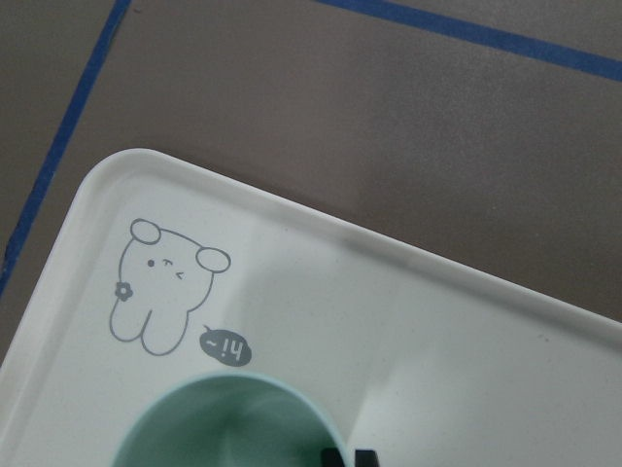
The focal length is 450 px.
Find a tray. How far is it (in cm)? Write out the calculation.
Location: (185, 272)
Edges: (27, 307), (576, 307)
Size in pixels = 576 - 27 = 549 px
Real size ~ 27.4 cm
Depth = focal length * real size / size in pixels = 450 * 27.4 / 549 = 22.5 cm
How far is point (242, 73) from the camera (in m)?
0.248
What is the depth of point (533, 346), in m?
0.205
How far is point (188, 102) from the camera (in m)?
0.250
